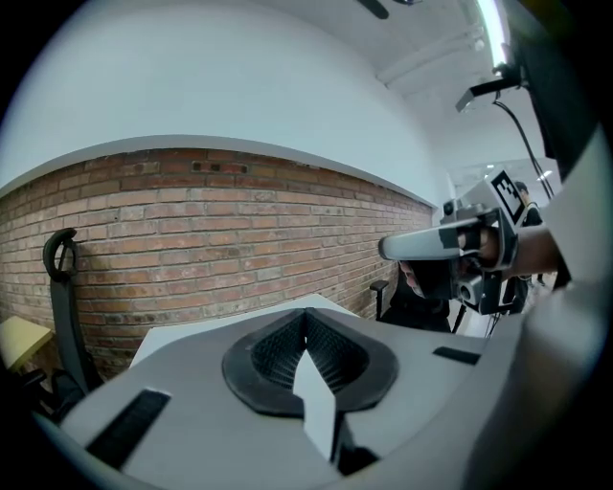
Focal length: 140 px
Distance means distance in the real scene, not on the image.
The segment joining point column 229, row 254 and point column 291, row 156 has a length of 48.3 centimeters.
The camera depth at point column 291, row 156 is 56.8 centimeters.
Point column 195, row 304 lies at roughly 45.2 centimeters from the camera.
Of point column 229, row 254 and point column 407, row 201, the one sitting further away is point column 407, row 201.
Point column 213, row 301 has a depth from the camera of 48.9 centimeters.
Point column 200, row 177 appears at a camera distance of 44.9 centimeters.
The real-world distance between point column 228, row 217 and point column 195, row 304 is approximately 36.5 centimeters.
